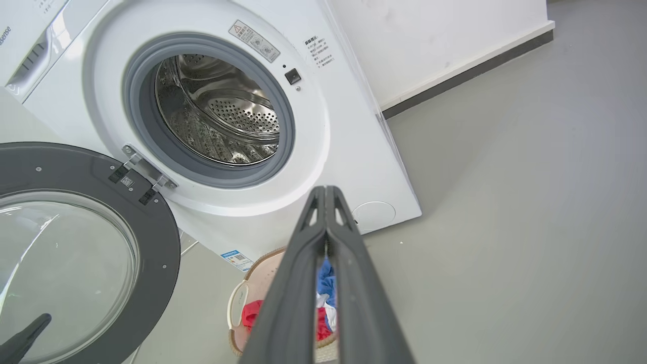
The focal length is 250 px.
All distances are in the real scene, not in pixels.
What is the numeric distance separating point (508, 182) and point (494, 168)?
6.0 centimetres

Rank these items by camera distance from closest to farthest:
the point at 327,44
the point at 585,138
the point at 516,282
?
the point at 327,44 → the point at 516,282 → the point at 585,138

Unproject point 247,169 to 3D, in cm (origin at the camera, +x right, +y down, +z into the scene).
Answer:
(-18.4, -2.5, 62.6)

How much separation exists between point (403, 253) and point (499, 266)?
204mm

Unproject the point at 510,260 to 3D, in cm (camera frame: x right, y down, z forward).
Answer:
(38.4, 16.3, 49.2)

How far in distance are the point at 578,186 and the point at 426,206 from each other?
32.0cm

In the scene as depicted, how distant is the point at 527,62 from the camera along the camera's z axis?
34.14 inches

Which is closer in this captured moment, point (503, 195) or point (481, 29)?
point (503, 195)

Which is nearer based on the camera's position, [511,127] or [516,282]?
[516,282]

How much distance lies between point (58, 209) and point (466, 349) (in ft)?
2.568

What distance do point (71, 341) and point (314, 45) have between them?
67.6 centimetres

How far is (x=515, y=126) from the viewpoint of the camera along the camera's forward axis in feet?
2.339

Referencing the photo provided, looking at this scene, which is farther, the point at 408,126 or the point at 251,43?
the point at 408,126

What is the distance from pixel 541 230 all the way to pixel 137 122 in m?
0.866

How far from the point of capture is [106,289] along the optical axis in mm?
488

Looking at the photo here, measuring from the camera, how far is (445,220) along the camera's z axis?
0.629m

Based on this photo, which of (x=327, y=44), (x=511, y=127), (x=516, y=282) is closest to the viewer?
(x=327, y=44)

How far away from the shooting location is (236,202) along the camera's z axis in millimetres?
646

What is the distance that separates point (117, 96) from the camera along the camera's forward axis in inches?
18.85

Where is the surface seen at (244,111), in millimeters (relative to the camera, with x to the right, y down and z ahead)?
(-271, -240, 886)

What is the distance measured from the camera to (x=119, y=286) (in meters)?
0.505

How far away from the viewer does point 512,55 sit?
35.81 inches

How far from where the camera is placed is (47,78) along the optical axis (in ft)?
1.442
